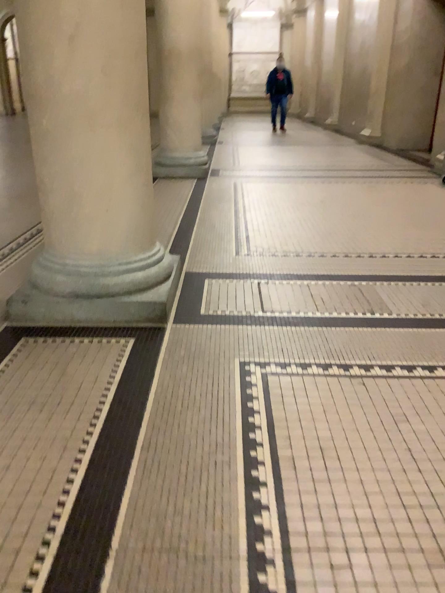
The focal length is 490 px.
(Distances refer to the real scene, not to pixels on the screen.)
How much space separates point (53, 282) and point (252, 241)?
5.39 feet

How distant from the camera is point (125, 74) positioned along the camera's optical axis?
2.02 meters

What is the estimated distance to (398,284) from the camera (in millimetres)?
2717

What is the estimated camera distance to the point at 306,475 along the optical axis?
1370 millimetres

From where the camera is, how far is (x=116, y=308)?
2.21 metres

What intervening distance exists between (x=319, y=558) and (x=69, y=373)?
43.7 inches

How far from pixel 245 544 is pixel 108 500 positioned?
1.21ft

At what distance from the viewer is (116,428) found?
1.55 m

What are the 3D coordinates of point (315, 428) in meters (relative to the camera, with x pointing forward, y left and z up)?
(1.56, -0.30, -0.44)

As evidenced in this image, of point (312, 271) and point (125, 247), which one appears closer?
point (125, 247)

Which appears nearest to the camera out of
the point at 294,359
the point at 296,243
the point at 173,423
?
the point at 173,423

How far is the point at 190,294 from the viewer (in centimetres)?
258

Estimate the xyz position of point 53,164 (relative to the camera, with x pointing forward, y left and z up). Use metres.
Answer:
(2.11, 0.72, 0.54)

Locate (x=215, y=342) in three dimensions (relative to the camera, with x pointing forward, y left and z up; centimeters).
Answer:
(208, 3, -22)

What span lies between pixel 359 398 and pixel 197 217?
2.65 m

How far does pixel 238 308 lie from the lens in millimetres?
2410

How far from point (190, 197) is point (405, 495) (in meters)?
3.78

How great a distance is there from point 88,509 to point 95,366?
0.72 meters

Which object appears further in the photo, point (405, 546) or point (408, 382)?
point (408, 382)

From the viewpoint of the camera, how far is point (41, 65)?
1.96 m

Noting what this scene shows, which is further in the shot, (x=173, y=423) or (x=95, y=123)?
(x=95, y=123)

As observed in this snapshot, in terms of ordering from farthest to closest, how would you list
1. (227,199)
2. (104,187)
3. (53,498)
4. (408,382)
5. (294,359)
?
(227,199) > (104,187) > (294,359) > (408,382) > (53,498)

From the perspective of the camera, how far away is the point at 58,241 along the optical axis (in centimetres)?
226
